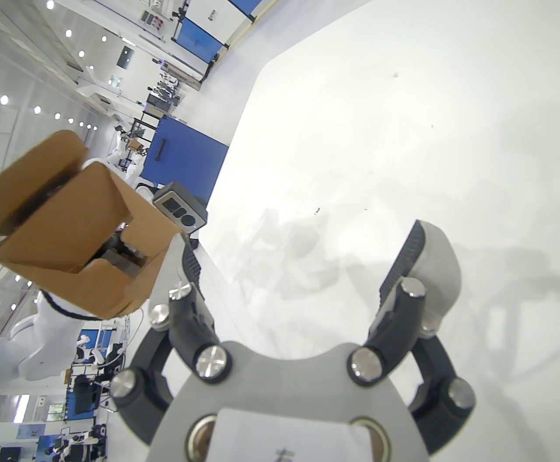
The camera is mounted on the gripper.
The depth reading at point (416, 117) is 23cm.
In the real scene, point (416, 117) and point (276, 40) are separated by 306cm, point to point.
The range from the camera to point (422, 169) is 21cm.
